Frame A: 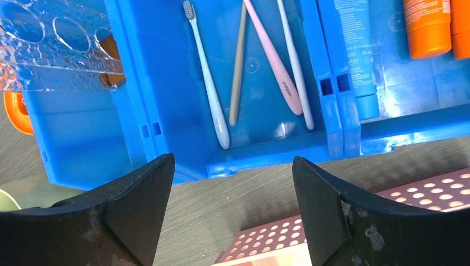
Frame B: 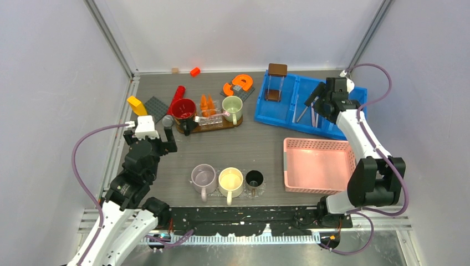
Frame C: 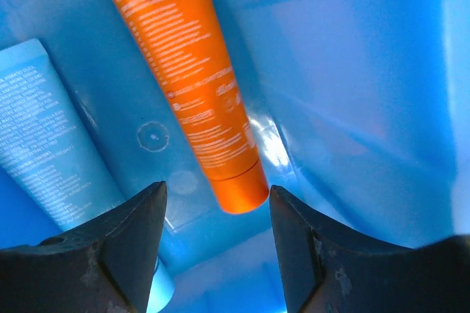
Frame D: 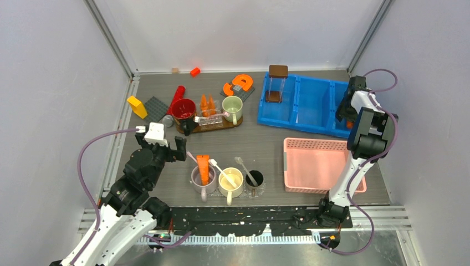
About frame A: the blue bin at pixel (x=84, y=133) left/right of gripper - left
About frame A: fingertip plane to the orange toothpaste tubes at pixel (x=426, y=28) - 11.7 cm
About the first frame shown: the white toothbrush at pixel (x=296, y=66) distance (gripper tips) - 15.7 cm
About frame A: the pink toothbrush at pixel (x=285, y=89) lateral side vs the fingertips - right
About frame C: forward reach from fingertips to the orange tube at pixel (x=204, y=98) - 0.9 cm
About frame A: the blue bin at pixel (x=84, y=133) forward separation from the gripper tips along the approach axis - 10.8 cm
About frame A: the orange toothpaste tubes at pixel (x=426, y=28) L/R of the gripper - right
